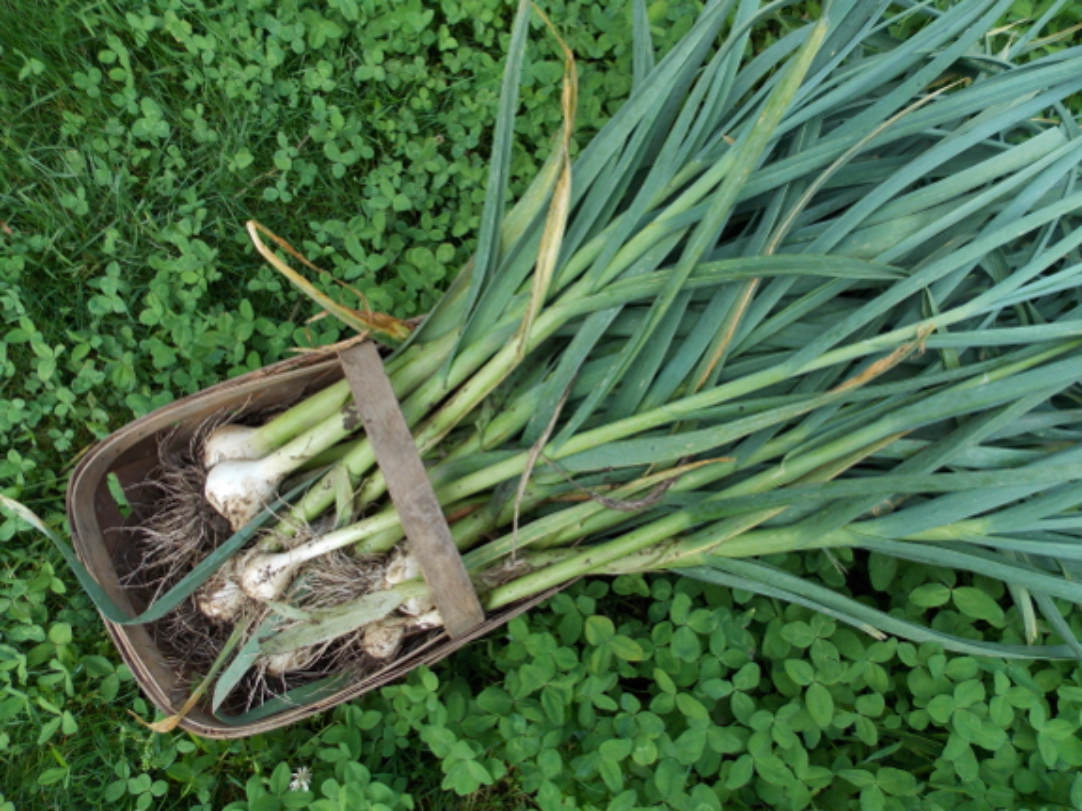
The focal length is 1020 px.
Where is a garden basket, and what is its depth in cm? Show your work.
Position in the image: (121, 537)
Edges: (125, 428), (335, 702)
Apparent size = sqrt((335 - 125)^2 + (702 - 428)^2) = 345 px
Real size: about 25.5 cm
Distance = focal length * real size / apparent size = 1020 * 25.5 / 345 = 75.4 cm
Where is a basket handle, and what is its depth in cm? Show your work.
Position in the image: (411, 488)
Edges: (354, 345), (467, 631)
Apparent size = sqrt((467 - 354)^2 + (631 - 345)^2) = 308 px
Real size: about 20.6 cm
Distance = focal length * real size / apparent size = 1020 * 20.6 / 308 = 68.2 cm
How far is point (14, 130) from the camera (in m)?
0.900
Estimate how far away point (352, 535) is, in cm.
71.6
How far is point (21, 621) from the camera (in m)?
0.840
